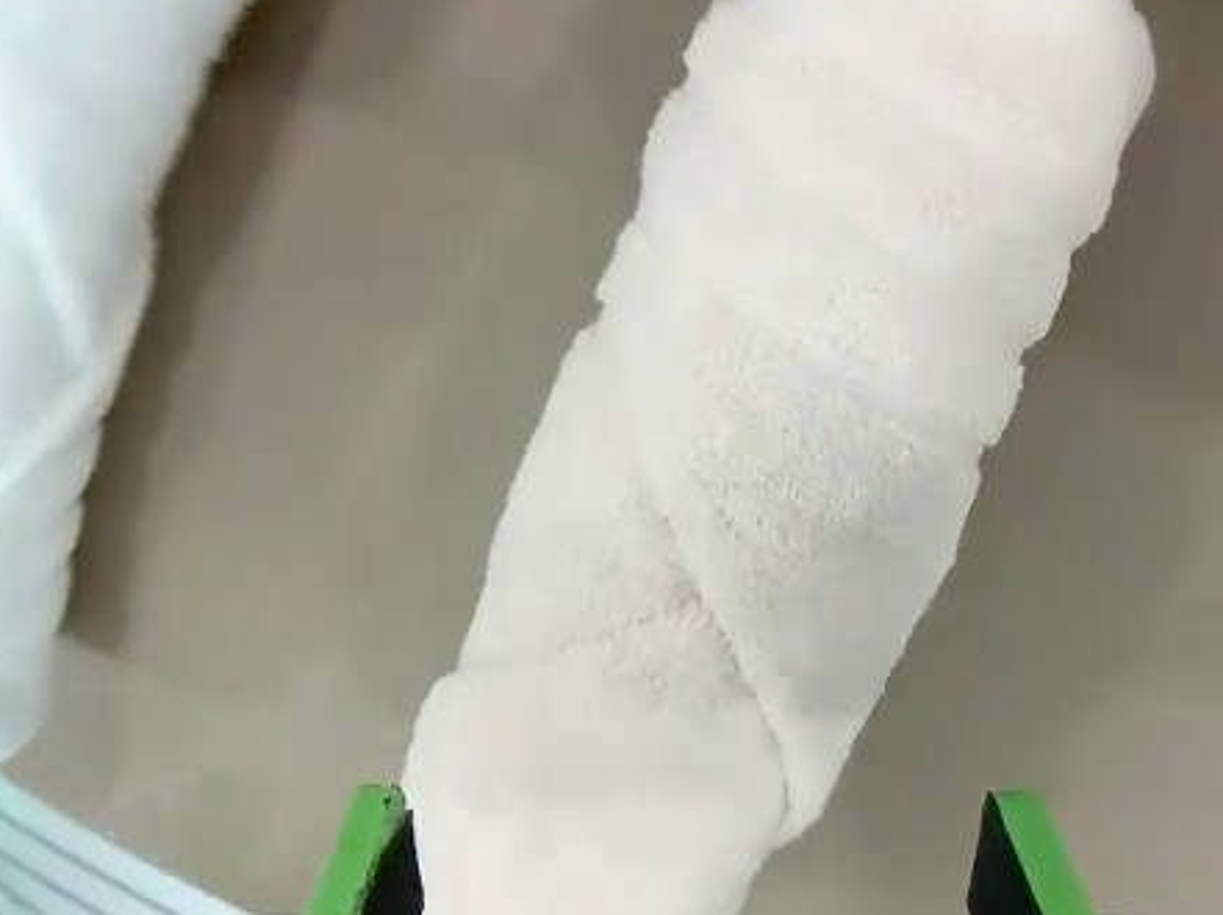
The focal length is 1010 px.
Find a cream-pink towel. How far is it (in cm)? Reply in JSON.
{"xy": [791, 442], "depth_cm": 14.1}
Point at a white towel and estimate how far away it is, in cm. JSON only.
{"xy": [1, 303], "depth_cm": 15.6}
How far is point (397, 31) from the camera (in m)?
0.19
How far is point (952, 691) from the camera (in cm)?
21.9
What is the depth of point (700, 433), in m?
0.14
